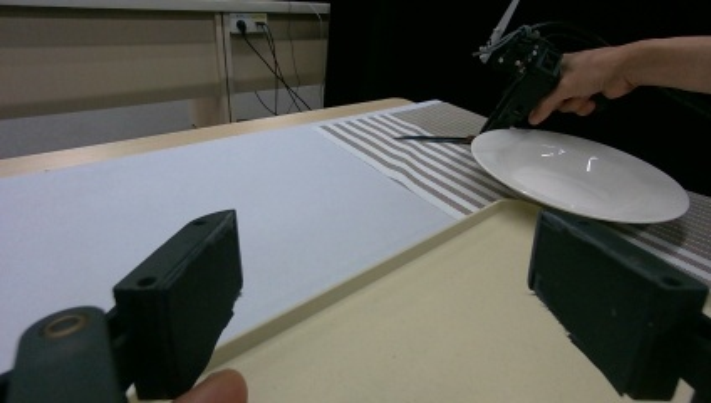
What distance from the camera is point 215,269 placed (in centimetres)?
8.1

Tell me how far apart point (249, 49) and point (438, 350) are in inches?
61.57

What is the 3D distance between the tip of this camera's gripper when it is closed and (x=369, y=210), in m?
0.244

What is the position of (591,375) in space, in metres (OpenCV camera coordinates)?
(0.144, 0.106, 0.220)

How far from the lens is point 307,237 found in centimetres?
31.4

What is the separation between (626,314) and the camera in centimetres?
6.9

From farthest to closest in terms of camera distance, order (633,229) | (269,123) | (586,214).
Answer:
(269,123)
(633,229)
(586,214)

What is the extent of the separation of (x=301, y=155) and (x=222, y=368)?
0.954 feet

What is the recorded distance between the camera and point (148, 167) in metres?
0.394

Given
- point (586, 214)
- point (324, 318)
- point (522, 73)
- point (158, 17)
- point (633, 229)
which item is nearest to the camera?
point (324, 318)

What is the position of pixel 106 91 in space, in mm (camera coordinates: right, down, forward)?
(-944, -417, 1367)

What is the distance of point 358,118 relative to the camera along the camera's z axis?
1.908ft

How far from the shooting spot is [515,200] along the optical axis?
1.229ft

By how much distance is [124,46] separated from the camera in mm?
1322

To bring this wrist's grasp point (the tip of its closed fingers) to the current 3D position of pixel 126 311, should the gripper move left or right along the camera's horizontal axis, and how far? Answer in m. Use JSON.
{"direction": "left", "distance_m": 0.049}

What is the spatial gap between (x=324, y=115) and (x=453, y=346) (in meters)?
0.447

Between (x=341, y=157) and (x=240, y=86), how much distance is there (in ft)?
4.270

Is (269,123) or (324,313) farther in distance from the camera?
(269,123)

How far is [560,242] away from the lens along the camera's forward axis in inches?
3.42

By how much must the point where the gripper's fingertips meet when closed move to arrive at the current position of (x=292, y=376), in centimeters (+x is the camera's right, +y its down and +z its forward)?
(-4.5, 9.0, 8.9)

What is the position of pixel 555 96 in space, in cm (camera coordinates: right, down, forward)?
(24.2, -12.7, 43.7)

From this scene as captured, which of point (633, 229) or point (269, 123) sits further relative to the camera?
point (269, 123)

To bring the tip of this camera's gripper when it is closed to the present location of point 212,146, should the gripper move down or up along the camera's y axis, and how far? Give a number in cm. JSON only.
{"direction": "up", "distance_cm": 7.5}

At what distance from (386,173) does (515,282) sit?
19.3cm

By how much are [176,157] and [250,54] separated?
1269 millimetres

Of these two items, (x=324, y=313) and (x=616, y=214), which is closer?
(x=324, y=313)

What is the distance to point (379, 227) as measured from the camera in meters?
0.336
